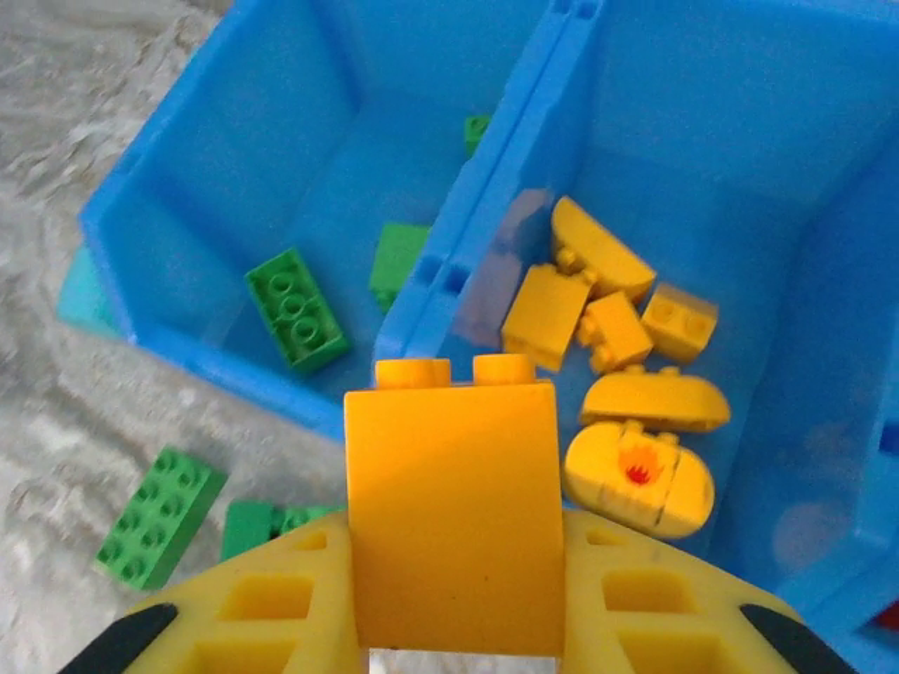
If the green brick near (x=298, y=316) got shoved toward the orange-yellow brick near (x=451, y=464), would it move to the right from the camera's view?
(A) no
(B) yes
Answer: (B)
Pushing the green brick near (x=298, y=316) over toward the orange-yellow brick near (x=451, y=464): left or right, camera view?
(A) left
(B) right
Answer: (B)
